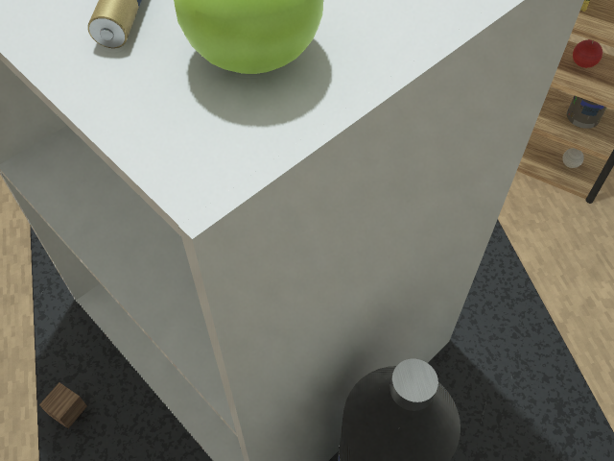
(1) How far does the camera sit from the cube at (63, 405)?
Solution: ~0.711 m.
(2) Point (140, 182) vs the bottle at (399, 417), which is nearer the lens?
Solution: Point (140, 182).
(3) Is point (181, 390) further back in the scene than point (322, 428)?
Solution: Yes.
